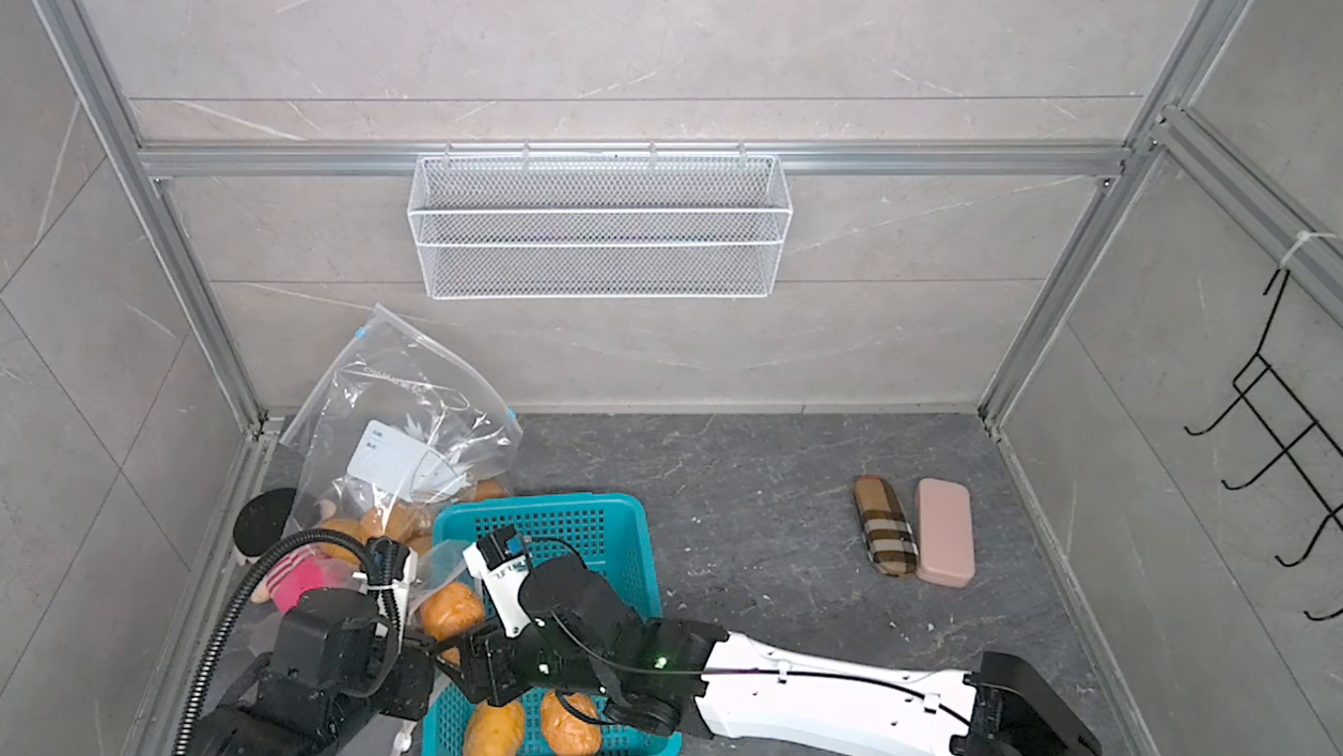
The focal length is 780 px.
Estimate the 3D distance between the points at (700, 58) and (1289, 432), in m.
0.70
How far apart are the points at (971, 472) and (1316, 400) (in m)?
0.45
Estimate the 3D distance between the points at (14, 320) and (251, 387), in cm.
46.0
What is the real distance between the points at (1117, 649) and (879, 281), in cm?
58.2
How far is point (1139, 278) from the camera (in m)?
0.97
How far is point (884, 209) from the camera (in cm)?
100.4
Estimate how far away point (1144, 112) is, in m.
0.90
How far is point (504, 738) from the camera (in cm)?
84.7
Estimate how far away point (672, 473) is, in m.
1.16
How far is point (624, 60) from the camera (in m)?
0.86
